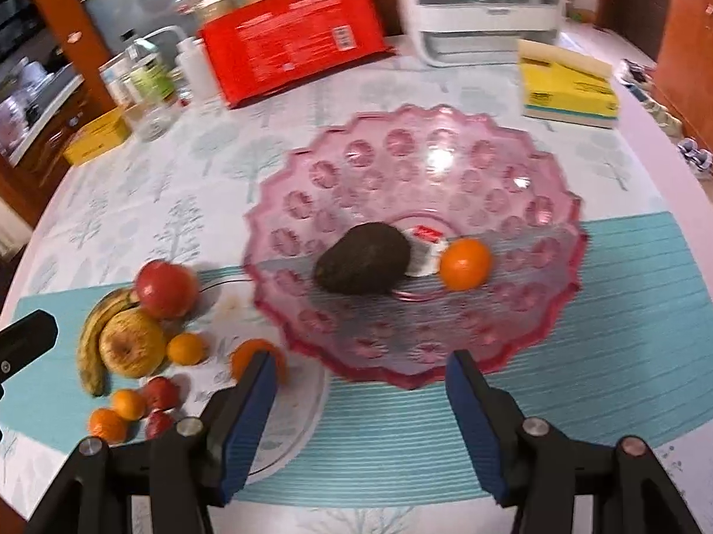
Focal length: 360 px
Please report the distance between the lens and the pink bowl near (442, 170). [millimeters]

About 348 mm from the camera.

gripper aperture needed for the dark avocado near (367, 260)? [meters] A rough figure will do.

0.07 m wide.

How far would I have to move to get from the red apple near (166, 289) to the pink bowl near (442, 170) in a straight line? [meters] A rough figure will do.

approx 0.29 m

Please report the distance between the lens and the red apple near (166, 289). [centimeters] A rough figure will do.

Depth: 30 cm.

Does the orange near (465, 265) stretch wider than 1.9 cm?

Yes

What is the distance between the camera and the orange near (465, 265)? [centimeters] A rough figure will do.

The orange near (465, 265) sits about 27 cm away.

